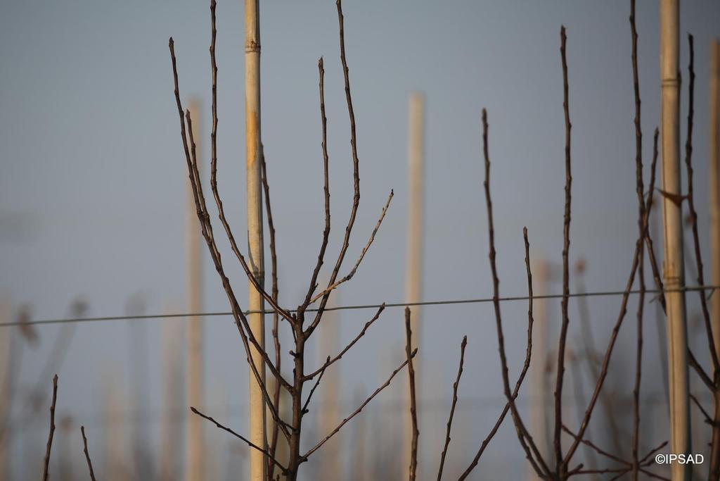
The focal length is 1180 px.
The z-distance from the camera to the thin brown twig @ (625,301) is 1.4 m.
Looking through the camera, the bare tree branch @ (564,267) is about 1.4 m away.
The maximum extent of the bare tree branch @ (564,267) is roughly 0.5 m.
